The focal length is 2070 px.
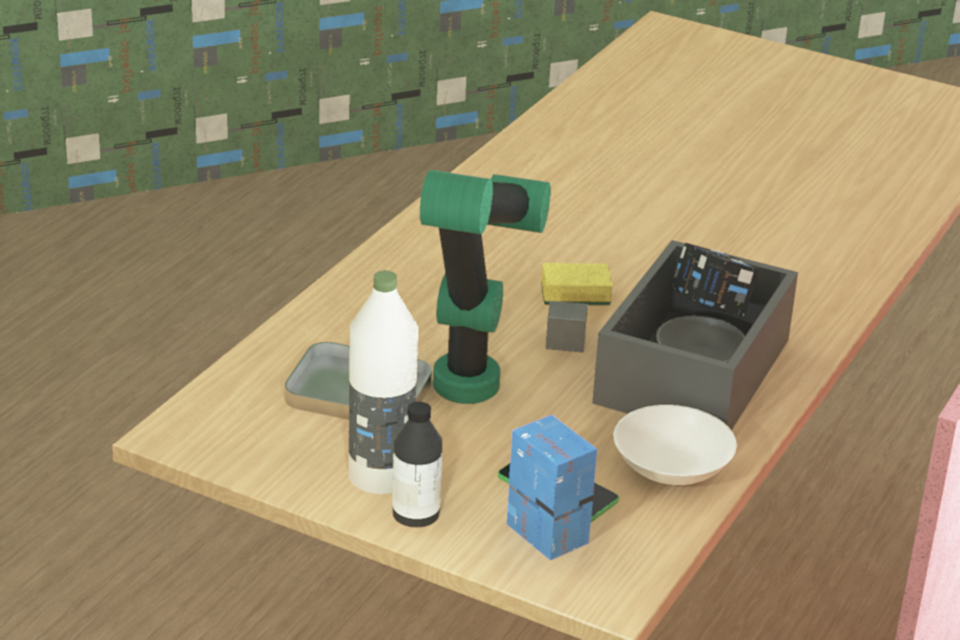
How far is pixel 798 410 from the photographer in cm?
296.7

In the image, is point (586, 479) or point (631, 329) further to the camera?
point (631, 329)

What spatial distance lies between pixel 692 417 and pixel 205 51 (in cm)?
260.1

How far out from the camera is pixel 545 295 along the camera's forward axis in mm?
3175

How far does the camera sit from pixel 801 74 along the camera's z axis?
155.28 inches

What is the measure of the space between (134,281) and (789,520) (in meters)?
1.678

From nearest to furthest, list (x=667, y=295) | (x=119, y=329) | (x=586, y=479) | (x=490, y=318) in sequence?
(x=586, y=479), (x=490, y=318), (x=667, y=295), (x=119, y=329)

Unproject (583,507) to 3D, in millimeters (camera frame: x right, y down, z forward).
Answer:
(132, 239, 2640)

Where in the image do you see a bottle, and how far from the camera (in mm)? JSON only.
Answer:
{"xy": [417, 469], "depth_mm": 2646}

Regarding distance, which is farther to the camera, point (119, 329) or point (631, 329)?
point (119, 329)

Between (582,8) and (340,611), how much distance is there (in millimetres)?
2224

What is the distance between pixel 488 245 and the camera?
3333 mm

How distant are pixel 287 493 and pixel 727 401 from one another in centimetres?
62.0

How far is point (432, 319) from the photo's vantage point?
3.134 metres

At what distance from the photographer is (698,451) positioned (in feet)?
9.374

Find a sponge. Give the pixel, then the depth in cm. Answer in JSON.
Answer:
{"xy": [576, 283], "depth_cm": 317.0}

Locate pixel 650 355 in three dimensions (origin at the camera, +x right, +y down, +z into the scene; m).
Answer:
(0.237, 0.049, 2.876)

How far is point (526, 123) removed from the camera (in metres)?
3.715

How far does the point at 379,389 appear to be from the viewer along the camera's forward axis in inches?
104.98
